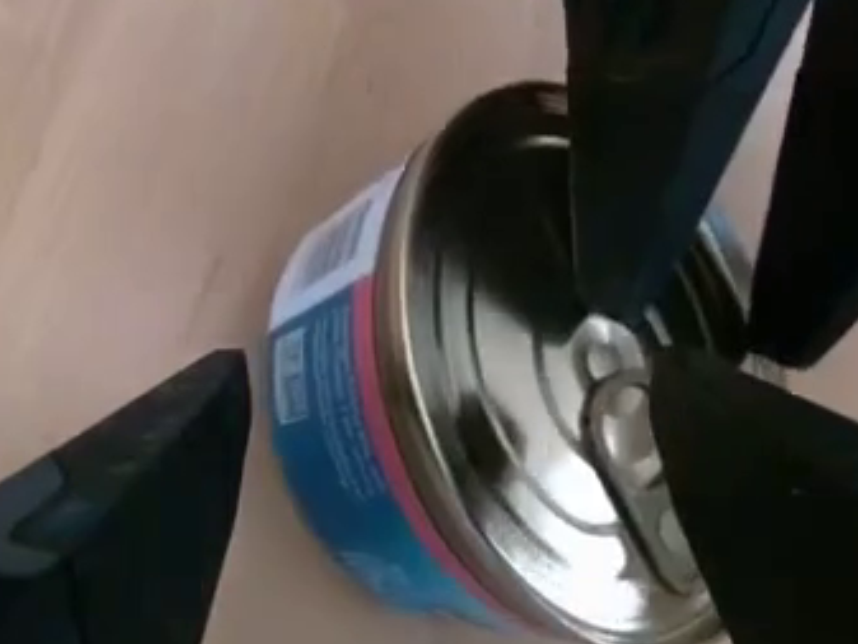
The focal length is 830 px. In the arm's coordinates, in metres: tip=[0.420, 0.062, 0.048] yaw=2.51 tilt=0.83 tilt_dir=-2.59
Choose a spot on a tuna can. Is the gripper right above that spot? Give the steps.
Tuna can: pixel (462, 436)
Spot straight below the gripper: (434, 406)
Offset right in the image ~ 0.004 m
Offset up in the image ~ -0.003 m
Image right, in the arm's axes = (cos(yaw), sin(yaw)) = (cos(2.51), sin(2.51)) = (-0.807, 0.590)
Image up, in the arm's axes = (-sin(yaw), cos(yaw)) = (-0.590, -0.807)
Move = offset right * image right + offset up * image up = 0.004 * (-0.807, 0.590) + (-0.003) * (-0.590, -0.807) = (-0.001, 0.005) m
Target = tip + move = (0.420, 0.062) + (-0.001, 0.005) = (0.419, 0.067) m
Distance to move = sqrt((-0.001)**2 + 0.005**2) = 0.005 m
Lined up (within 0.02 m)? 0.005 < 0.02, so yes
